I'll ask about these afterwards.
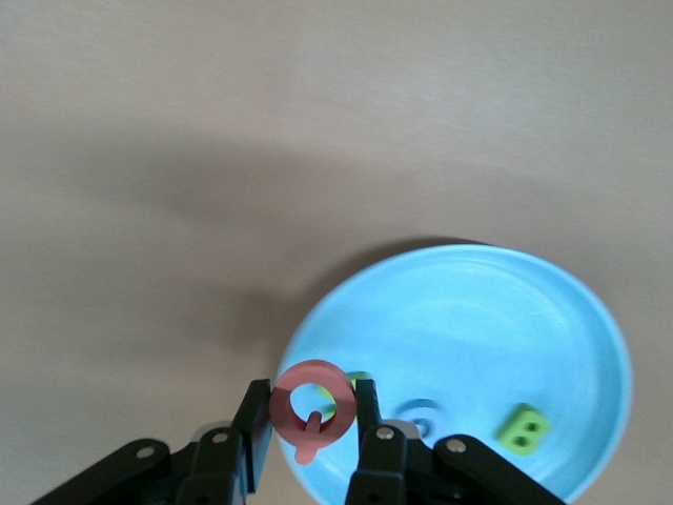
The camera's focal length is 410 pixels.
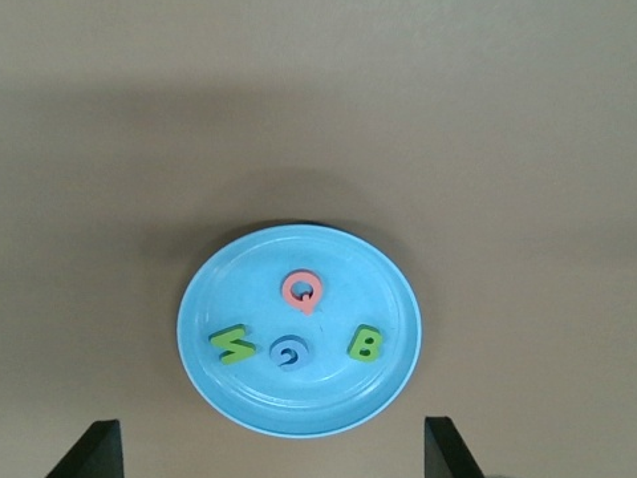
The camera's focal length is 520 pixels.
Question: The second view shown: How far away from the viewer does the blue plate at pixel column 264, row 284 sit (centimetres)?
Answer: Roughly 42 cm.

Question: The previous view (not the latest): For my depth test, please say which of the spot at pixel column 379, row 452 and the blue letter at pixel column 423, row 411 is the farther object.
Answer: The blue letter at pixel column 423, row 411, it's more distant.

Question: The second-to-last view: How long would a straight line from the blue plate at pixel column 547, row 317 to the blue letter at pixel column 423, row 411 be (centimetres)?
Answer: The distance is about 9 cm.

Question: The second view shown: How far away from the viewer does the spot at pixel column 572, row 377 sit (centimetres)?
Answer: It's roughly 46 cm from the lens.

